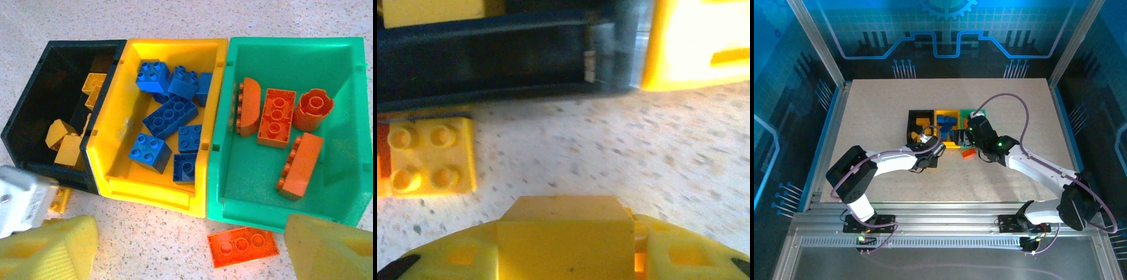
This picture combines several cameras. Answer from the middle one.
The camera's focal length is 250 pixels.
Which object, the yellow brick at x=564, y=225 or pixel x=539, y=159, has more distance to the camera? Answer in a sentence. Between pixel x=539, y=159 and the yellow brick at x=564, y=225, the one that lies farther from the camera is pixel x=539, y=159.
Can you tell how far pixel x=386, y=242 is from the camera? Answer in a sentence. From the lens, pixel x=386, y=242 is about 11.1 cm away.
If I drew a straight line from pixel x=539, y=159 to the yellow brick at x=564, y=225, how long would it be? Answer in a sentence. As the crow flies, pixel x=539, y=159 to the yellow brick at x=564, y=225 is 4.6 cm.
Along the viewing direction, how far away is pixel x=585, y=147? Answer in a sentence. Pixel x=585, y=147 has a depth from the camera of 10.8 cm.
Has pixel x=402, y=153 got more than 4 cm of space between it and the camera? yes
